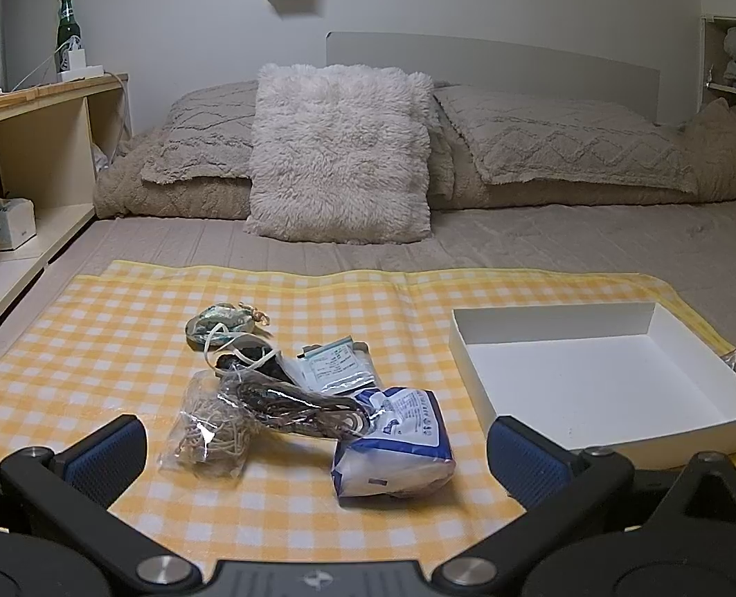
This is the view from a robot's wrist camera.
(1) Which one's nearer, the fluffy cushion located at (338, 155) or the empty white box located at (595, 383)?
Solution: the empty white box
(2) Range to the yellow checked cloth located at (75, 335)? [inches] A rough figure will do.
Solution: about 23 in
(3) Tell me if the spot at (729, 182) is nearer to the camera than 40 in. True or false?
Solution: false
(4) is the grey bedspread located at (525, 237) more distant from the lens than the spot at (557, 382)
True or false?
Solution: true
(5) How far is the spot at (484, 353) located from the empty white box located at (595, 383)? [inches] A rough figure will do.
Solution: about 6 in
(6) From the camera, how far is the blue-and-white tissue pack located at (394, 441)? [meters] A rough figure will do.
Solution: about 0.40 m
